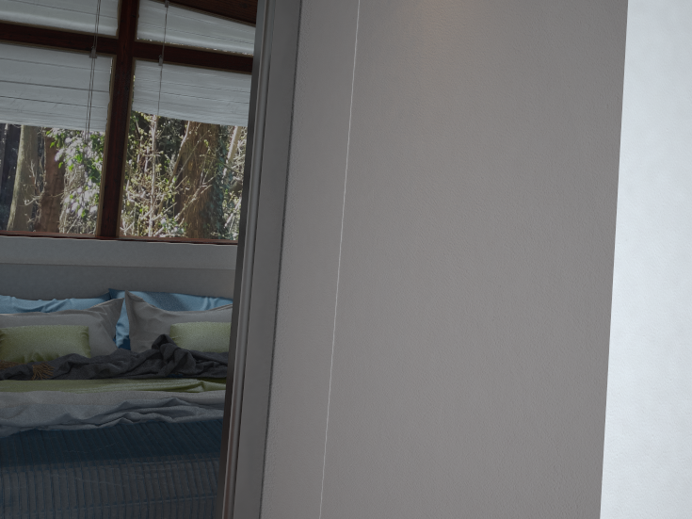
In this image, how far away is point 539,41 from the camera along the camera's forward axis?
81cm

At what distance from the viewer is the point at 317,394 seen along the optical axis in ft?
4.17

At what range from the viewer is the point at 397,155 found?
3.51ft

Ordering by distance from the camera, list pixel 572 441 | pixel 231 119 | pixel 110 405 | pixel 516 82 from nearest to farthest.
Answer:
1. pixel 572 441
2. pixel 516 82
3. pixel 110 405
4. pixel 231 119

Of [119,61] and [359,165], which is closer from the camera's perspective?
[359,165]

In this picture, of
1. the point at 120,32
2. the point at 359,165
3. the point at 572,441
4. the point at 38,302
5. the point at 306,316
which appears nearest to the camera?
the point at 572,441

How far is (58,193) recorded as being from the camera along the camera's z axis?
520 centimetres

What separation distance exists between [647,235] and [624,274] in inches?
1.7

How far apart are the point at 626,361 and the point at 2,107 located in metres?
4.92

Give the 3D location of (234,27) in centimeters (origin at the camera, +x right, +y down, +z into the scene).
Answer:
(-77, -160, 552)

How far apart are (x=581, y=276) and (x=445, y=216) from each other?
0.23 m

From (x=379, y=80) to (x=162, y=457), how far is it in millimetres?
2454

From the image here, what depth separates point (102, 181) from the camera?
17.3 feet

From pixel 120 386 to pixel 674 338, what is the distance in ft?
11.3

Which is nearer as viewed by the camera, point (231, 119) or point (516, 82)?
point (516, 82)

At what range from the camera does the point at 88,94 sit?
203 inches

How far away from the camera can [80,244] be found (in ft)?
16.9

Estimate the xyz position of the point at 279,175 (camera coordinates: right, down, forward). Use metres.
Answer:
(-0.11, -0.14, 1.40)

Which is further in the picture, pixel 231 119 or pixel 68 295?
pixel 231 119

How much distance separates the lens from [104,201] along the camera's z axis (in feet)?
17.5

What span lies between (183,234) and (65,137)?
1.01 metres

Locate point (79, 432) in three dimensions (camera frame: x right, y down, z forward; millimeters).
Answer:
(-1071, 685, 3430)

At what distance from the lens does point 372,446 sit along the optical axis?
1114 mm
